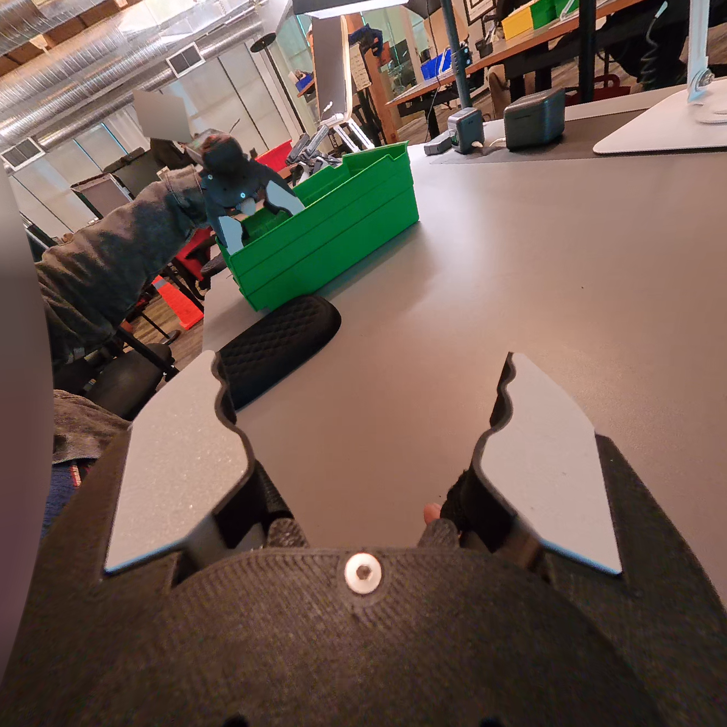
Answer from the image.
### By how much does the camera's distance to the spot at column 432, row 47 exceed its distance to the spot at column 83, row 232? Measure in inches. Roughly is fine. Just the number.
91

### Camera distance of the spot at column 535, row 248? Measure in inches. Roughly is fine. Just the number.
12

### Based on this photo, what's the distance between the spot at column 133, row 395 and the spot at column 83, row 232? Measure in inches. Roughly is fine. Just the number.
39

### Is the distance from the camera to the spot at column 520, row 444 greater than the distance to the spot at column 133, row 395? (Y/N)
N.

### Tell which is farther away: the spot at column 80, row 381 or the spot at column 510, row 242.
spot at column 80, row 381

